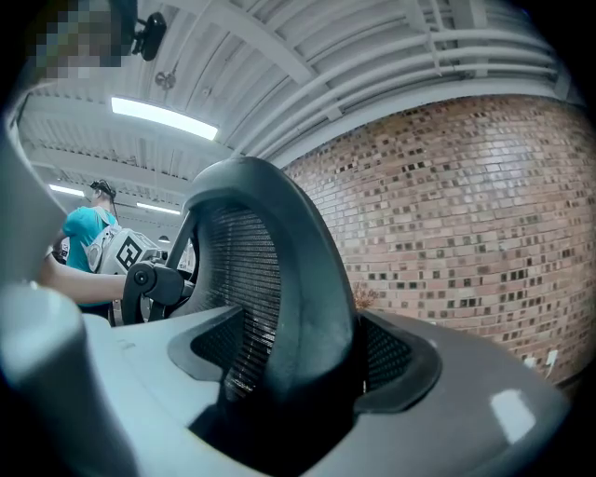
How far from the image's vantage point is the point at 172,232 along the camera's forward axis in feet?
14.602

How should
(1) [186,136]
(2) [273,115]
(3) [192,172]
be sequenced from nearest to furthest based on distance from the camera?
(2) [273,115] → (1) [186,136] → (3) [192,172]

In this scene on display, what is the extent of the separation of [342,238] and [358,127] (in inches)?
42.53

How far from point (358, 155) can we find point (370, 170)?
0.662 feet

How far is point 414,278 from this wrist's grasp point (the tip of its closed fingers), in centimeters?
94.9

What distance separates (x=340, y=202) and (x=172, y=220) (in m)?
5.687

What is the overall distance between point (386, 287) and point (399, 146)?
1.044 meters

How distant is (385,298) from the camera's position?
0.793 m

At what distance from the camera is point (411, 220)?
0.757m

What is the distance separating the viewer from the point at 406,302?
702 mm

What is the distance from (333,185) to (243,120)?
61.33 inches

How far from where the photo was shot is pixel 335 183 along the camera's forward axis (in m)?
1.168

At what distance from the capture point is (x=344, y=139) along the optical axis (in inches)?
46.07

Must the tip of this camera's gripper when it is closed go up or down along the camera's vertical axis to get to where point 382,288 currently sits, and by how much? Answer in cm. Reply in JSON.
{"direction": "down", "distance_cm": 28.9}

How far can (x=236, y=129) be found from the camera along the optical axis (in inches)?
63.71

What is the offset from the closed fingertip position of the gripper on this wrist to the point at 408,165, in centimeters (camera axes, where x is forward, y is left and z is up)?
(68.2, -78.9, 56.1)

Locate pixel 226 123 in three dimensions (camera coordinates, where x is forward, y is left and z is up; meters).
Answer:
(1.497, 0.989, 1.556)

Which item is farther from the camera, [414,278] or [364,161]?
[364,161]

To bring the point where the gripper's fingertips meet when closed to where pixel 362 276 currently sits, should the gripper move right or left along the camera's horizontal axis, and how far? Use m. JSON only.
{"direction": "right", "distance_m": 0.456}

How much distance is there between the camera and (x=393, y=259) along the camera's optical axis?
2.627 feet

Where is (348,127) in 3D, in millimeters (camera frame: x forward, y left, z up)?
(1149, -498, 1091)

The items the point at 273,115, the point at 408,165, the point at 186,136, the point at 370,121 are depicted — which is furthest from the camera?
the point at 186,136

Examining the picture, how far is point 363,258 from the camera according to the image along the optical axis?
3.057ft

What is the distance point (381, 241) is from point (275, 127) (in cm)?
191.6

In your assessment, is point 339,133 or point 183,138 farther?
point 183,138

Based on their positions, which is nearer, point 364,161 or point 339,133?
point 364,161

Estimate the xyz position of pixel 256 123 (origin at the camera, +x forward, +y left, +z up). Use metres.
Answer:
(1.569, 0.574, 1.542)
